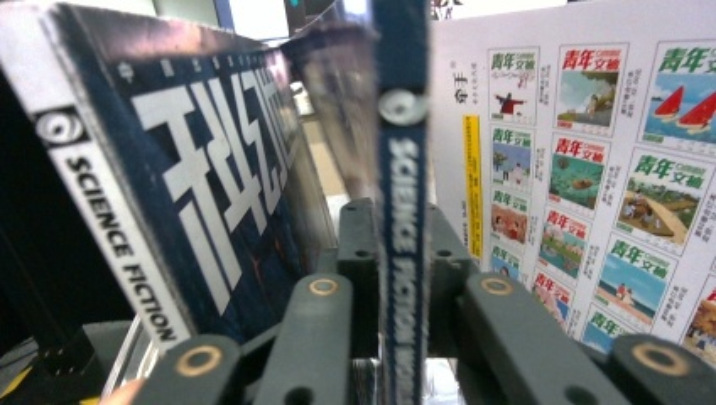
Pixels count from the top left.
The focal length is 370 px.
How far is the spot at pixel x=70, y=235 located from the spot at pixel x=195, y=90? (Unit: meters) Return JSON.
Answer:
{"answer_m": 1.259}
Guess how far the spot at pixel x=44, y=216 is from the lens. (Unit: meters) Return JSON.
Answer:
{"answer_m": 1.001}
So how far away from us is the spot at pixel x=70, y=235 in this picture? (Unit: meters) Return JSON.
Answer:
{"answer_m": 1.036}
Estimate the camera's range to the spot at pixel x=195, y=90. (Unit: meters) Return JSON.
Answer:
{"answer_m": 0.062}
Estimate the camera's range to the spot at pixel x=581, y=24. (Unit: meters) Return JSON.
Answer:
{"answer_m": 0.135}
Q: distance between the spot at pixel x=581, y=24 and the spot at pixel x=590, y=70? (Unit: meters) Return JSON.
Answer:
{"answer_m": 0.017}
